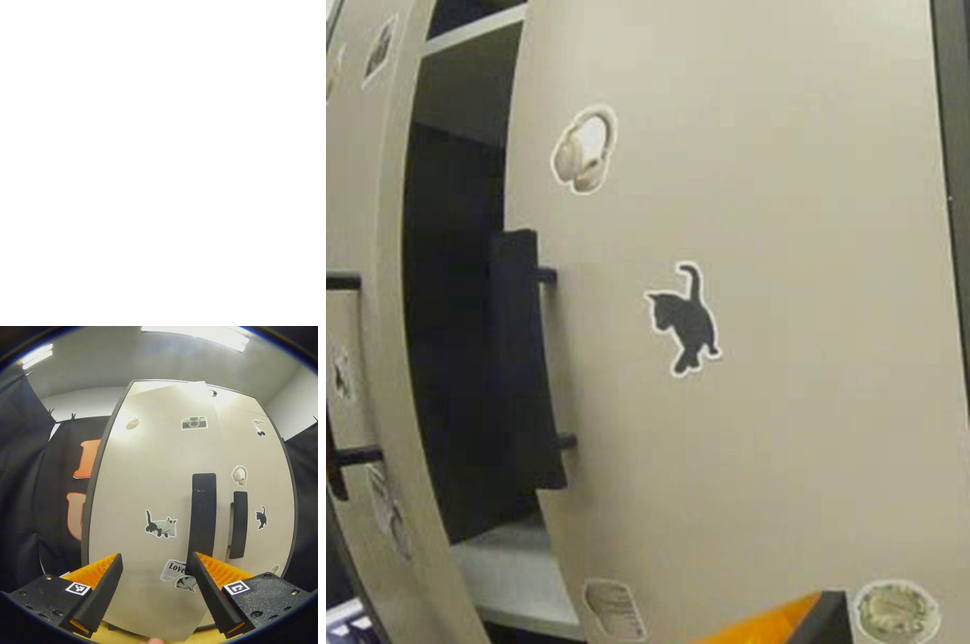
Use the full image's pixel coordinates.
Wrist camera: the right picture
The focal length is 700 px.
If you stretched a string from point (413, 249) straight to point (863, 211), how long would it be (millimetres)? Tell me briefly.
Answer:
About 449mm.
What distance separates point (469, 611) from point (896, 627) (millimetres)? Answer in a sentence.
Answer:
It's about 318mm.
What's the depth of point (896, 627) in this frame (millimetres)? Tell me briefly.
Answer:
About 304mm.
Point (469, 611) farther than point (863, 211) by (millimetres)? Tell me briefly.
Answer:
Close to 166mm.
please estimate depth for point (720, 261)
Give it in millimetres. Tell me briefly.
Answer:
Depth: 327mm.
